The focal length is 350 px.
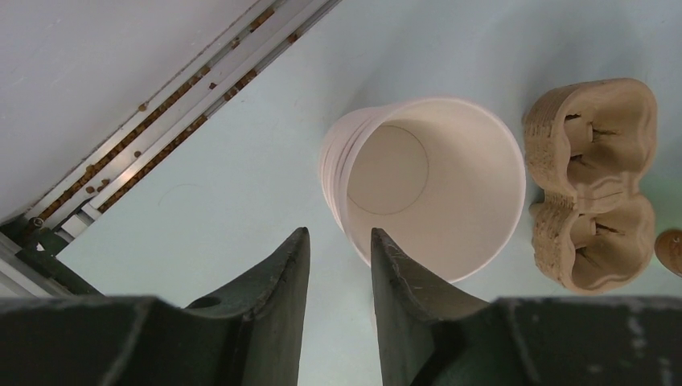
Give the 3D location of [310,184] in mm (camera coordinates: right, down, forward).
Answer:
(-34, -10, 372)

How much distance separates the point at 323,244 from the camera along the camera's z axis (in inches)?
15.36

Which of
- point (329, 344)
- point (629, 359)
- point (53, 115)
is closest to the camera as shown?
point (629, 359)

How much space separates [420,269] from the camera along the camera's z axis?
0.097 m

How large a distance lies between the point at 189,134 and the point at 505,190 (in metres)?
0.313

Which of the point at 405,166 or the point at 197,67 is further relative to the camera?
the point at 197,67

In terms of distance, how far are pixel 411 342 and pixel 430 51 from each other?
352 mm

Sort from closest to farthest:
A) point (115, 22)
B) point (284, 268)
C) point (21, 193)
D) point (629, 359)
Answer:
1. point (629, 359)
2. point (284, 268)
3. point (115, 22)
4. point (21, 193)

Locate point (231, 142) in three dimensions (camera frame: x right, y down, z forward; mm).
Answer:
(-113, -52, 351)

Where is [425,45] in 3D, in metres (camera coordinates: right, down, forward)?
(0.086, -0.153, 0.355)

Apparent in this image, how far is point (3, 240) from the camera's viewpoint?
0.357 m

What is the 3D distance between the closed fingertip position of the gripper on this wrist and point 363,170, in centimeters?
9.6

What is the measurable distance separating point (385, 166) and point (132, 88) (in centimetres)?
24.6

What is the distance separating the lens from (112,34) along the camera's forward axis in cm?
21.7

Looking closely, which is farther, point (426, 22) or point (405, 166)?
point (426, 22)

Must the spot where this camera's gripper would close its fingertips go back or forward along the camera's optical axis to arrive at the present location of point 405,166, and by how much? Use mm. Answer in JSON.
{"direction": "forward", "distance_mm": 91}

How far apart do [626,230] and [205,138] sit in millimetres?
449

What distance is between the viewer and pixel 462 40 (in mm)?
359

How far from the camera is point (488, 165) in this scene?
178mm

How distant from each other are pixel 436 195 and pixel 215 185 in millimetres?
233

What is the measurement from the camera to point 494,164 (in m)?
0.173

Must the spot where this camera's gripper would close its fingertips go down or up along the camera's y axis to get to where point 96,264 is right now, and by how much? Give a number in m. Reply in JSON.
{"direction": "down", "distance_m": 0.057}

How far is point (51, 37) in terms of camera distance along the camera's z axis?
0.182 meters

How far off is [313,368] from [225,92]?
0.342 metres

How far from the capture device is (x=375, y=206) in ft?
0.802

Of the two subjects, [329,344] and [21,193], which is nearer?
[21,193]

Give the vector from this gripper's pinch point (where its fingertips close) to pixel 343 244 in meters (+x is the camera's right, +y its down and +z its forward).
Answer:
(0.002, 0.040, 0.244)
